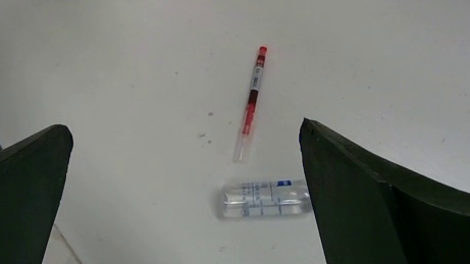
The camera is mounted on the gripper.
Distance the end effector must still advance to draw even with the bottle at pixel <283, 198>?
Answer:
7.5 centimetres
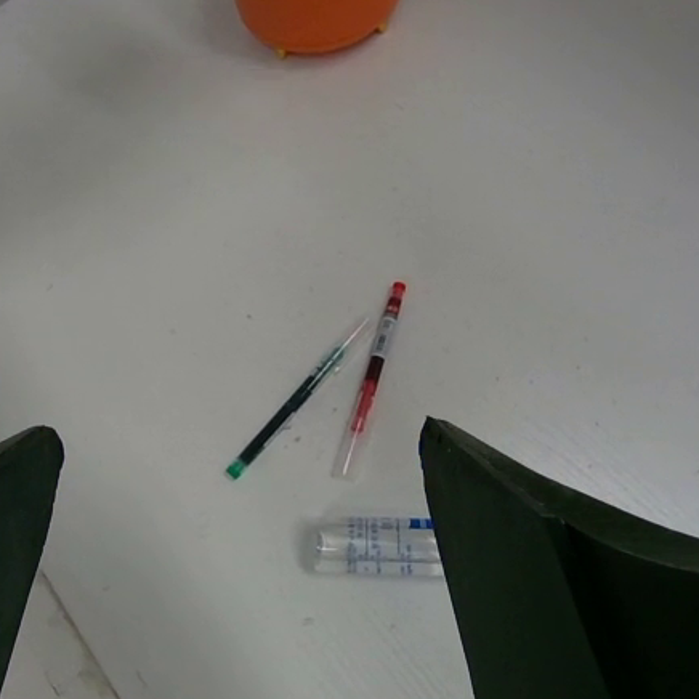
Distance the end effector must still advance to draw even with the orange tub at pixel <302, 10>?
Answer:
43.3 centimetres
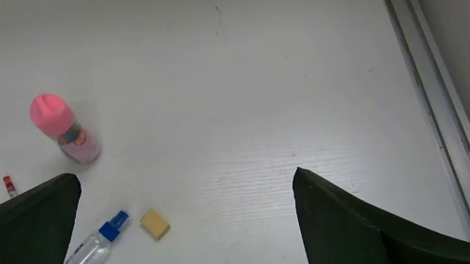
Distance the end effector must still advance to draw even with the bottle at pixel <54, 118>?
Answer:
19.6 centimetres
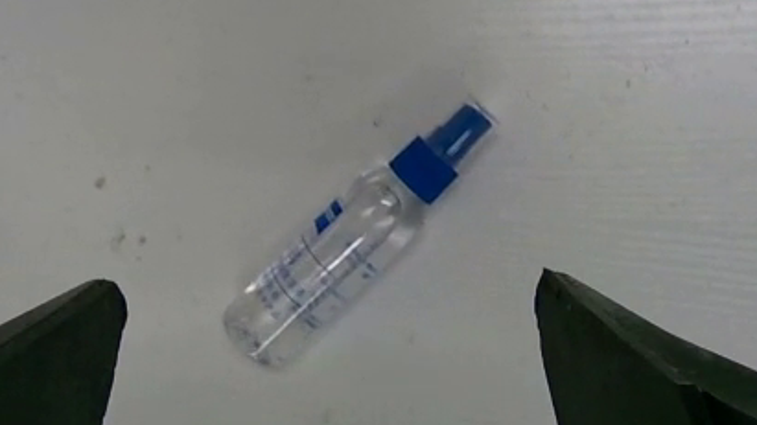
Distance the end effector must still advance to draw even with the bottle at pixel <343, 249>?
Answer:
7.8 centimetres
